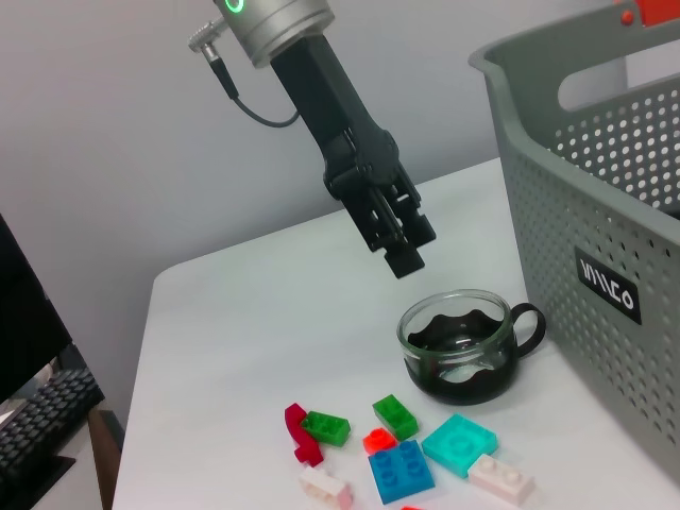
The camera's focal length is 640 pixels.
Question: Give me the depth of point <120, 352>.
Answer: ~81.9 centimeters

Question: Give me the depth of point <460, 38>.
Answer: ~71.2 centimeters

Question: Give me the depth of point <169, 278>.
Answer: ~72.2 centimeters

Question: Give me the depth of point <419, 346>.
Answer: ~45.0 centimeters

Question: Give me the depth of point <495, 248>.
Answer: ~58.6 centimeters

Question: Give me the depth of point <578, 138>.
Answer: ~47.4 centimeters

